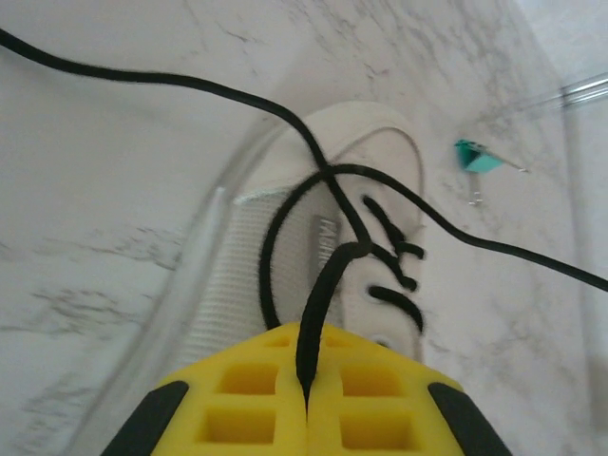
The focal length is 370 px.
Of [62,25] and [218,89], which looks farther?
[218,89]

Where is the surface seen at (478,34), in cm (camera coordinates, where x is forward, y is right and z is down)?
(40.8, 19.4, -21.2)

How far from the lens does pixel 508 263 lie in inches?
15.06

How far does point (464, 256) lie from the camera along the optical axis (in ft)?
1.02

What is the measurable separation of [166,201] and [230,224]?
27 mm

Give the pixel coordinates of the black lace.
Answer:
(318, 314)

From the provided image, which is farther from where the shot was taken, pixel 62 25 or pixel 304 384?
pixel 62 25

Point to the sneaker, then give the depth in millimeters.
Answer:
(286, 238), 148 millimeters

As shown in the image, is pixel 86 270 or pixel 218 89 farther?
pixel 218 89

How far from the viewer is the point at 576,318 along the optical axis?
54.7 centimetres

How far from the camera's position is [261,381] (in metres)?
0.07

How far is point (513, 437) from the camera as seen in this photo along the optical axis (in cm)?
33.6

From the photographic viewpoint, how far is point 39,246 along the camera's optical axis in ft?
0.36

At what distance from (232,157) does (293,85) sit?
60 mm

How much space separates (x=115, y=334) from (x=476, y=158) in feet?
0.99

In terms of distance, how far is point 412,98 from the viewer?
11.19 inches

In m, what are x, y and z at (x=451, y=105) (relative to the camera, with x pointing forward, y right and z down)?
(0.333, 0.134, -0.109)

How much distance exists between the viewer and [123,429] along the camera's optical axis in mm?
53

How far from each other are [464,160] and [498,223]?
0.309ft
